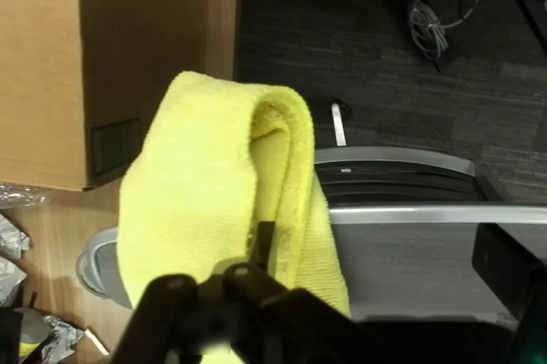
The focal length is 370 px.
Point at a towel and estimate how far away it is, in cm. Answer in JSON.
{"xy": [220, 176], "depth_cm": 16.2}
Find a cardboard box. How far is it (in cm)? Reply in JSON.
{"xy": [83, 57], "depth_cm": 25.0}
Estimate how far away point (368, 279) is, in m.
0.209
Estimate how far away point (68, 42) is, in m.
0.246
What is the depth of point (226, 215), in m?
0.163
